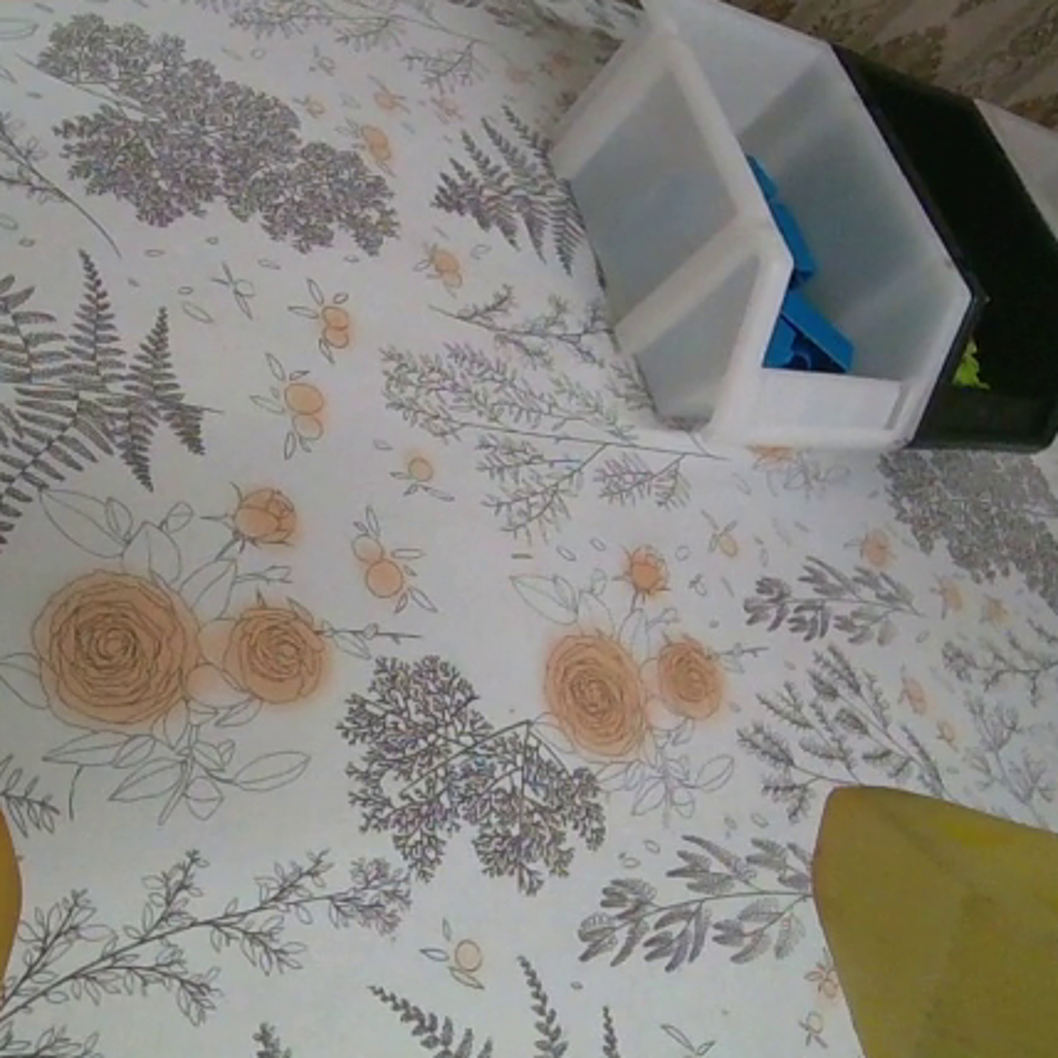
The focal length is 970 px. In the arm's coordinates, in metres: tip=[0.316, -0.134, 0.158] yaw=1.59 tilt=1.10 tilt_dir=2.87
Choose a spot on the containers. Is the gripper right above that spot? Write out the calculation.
Containers: pixel (685, 270)
Where the gripper would land: (86, 989)
Error right in the picture ≈ 0.167 m
Error up in the picture ≈ 0.237 m
Picture right, in the arm's axes = (cos(yaw), sin(yaw)) = (cos(1.59), sin(1.59)) = (-0.019, 1.000)
Picture up, in the arm's axes = (-sin(yaw), cos(yaw)) = (-1.000, -0.019)
Move = error right * picture right + error up * picture up = 0.167 * (-0.019, 1.000) + 0.237 * (-1.000, -0.019) = (-0.240, 0.162) m
Goal = tip + move = (0.316, -0.134) + (-0.240, 0.162) = (0.076, 0.028) m
Distance to move = sqrt((-0.240)^2 + 0.162^2) = 0.290 m
Lined up (within 0.02 m)? 0.290 >= 0.02, so no
